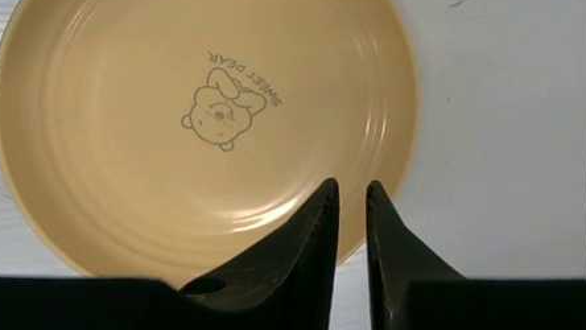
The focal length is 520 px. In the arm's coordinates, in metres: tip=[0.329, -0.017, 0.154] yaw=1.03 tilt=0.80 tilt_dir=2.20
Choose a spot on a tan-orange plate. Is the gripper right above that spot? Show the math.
Tan-orange plate: pixel (206, 62)
Going straight down, the gripper lands at: (266, 126)
Offset right in the image ≈ -0.030 m
Offset up in the image ≈ 0.034 m
Image right, in the arm's axes = (cos(yaw), sin(yaw)) = (cos(1.03), sin(1.03)) = (0.515, 0.857)
Image up, in the arm's axes = (-sin(yaw), cos(yaw)) = (-0.857, 0.515)
Move = offset right × image right + offset up × image up = -0.030 × (0.515, 0.857) + 0.034 × (-0.857, 0.515) = (-0.045, -0.008) m
Target = tip + move = (0.329, -0.017) + (-0.045, -0.008) = (0.284, -0.025) m
Length of the move = √((-0.045)² + (-0.008)²) = 0.046 m
Lined up (within 0.02 m)? 0.046 ≥ 0.02, so no
